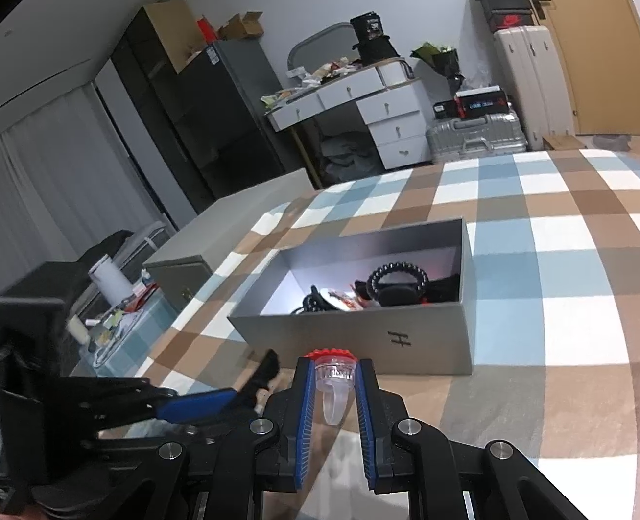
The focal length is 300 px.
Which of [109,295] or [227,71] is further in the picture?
[227,71]

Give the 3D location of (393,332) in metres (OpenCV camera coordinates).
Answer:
(0.043, 0.042, 0.170)

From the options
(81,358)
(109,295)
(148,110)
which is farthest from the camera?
(148,110)

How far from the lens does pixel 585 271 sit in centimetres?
17.7

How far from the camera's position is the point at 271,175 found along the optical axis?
2.14 meters

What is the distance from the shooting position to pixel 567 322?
15.5 centimetres

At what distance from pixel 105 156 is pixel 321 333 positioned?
3.68 metres

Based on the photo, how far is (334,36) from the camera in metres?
1.66

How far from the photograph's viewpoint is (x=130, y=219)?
2955mm

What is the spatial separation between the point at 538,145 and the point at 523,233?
139.3 centimetres

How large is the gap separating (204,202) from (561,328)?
2961mm

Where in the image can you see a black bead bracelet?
[399, 275]

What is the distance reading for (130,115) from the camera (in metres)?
2.37

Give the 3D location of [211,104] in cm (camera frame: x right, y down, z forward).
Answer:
(-81.2, -117.2, 193.3)

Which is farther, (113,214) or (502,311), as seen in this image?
(113,214)

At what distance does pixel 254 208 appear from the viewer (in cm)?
61.0

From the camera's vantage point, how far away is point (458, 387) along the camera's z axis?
0.17 m

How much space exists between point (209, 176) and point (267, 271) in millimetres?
2503
